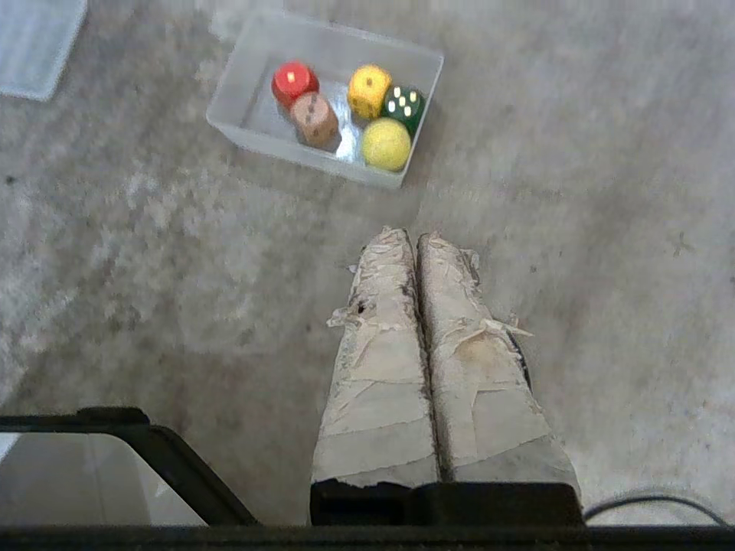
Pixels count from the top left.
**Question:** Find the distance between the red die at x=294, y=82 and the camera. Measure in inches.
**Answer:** About 25.5 in.

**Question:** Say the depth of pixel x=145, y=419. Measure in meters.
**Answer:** About 0.583 m.

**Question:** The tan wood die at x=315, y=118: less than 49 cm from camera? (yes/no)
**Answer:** No.

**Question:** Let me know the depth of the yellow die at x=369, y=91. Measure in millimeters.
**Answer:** About 637 mm.

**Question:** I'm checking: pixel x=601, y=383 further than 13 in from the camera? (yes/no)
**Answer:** Yes.

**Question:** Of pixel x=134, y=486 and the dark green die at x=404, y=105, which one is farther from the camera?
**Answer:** The dark green die at x=404, y=105.

